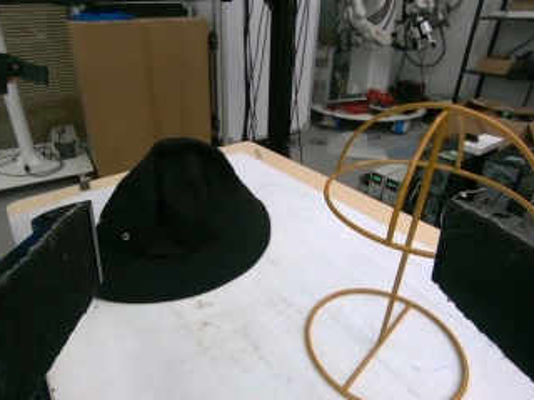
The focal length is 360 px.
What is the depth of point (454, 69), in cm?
333.7
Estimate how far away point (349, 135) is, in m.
2.978
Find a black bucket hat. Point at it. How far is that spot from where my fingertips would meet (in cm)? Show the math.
Where the fingertips would meet: pixel (255, 220), depth ≈ 11.2 cm
Black bucket hat: pixel (186, 222), depth ≈ 48.3 cm
Ahead = object depth - fingertip depth = 48.3 - 11.2 = 37.1 cm
Right of the fingertips ≈ -6.3 cm
Down from the fingertips ≈ 2.4 cm
Total distance = √(ahead² + right² + down²) = √(37.1² + (-6.3)² + 2.4²) = 37.7 cm
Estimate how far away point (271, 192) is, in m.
0.691
